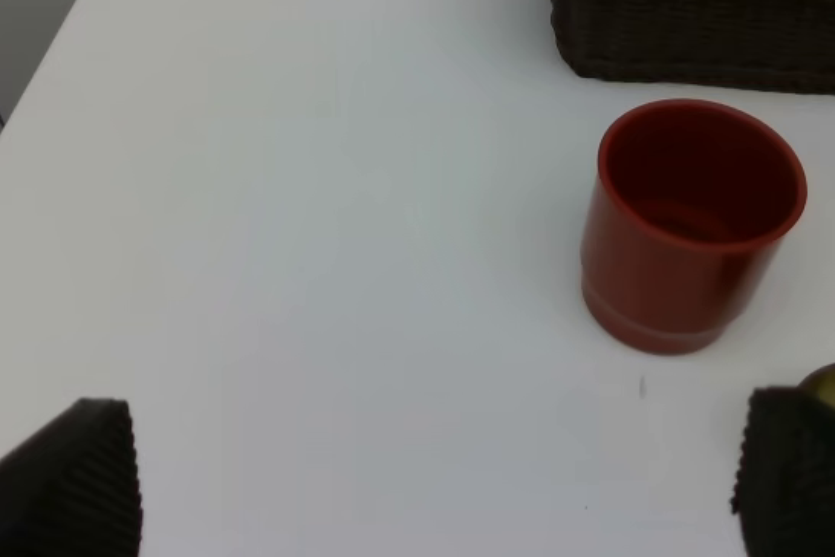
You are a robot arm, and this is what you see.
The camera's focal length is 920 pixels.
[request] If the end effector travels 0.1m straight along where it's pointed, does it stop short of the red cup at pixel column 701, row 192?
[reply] yes
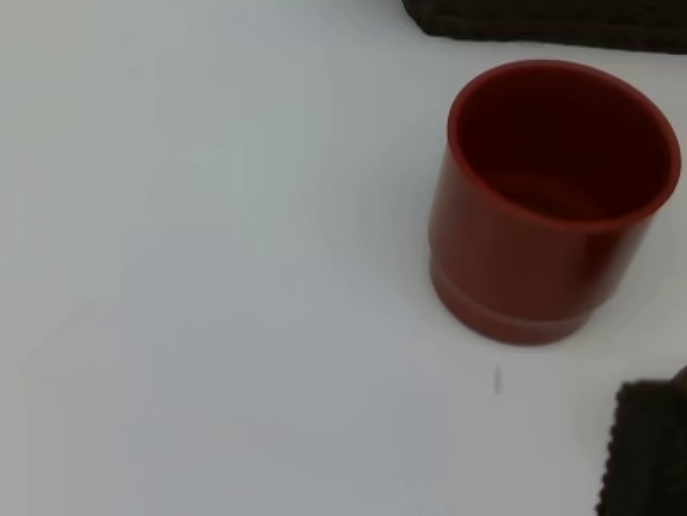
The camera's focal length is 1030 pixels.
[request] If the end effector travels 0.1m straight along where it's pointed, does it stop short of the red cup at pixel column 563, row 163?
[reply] yes
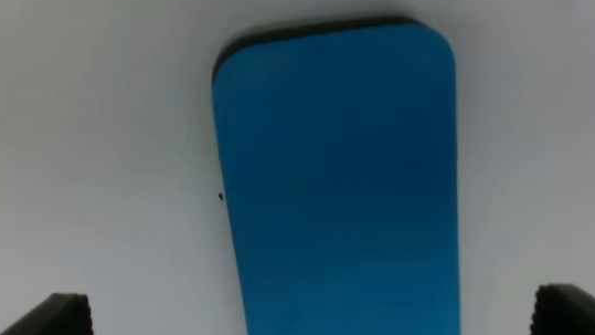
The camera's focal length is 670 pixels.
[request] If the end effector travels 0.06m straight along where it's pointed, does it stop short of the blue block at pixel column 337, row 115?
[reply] no
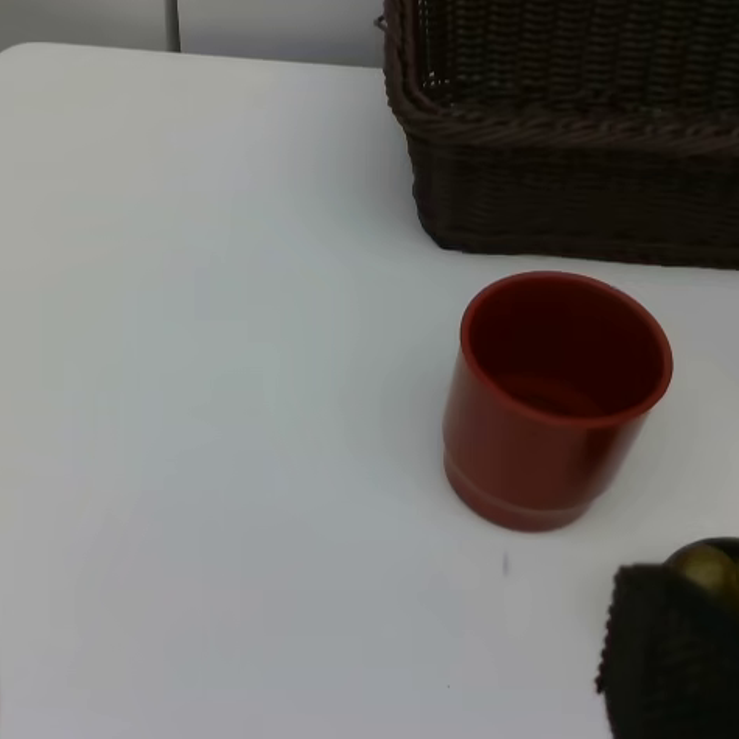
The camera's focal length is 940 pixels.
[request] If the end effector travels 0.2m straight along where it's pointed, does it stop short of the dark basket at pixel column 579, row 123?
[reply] yes
